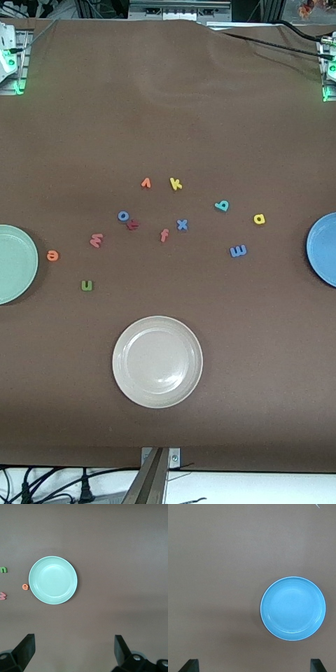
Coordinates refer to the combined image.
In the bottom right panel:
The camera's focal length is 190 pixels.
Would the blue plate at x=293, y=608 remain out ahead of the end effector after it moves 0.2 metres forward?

Yes.

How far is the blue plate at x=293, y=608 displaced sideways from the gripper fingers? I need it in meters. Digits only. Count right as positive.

0.092

